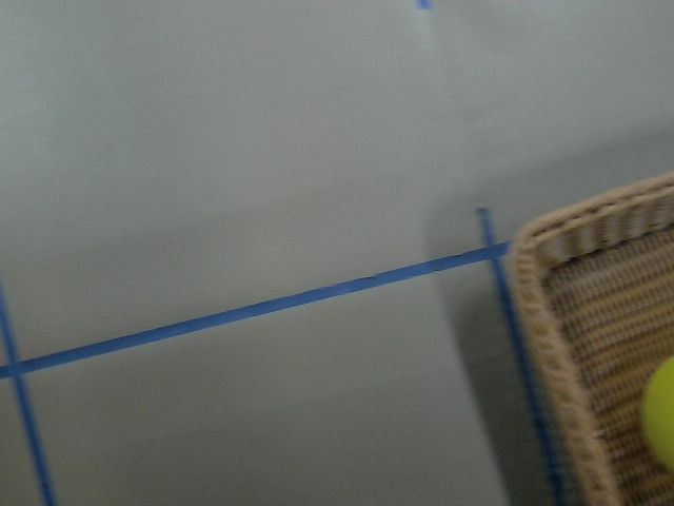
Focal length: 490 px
From the viewpoint of this photo, the spot at (306, 112) is 16 in away.
Measured from the camera, the spot at (538, 206) is 16 in away.
The distance between the lens and the spot at (387, 377) is 15 in.
Looking through the camera, the spot at (625, 90) is about 16 in away.
From the lens, the spot at (520, 206) is about 16 in away.
From the lens, the spot at (600, 413) is about 15 in away.
From the spot at (491, 258) to the spot at (538, 206) it is 2 in.
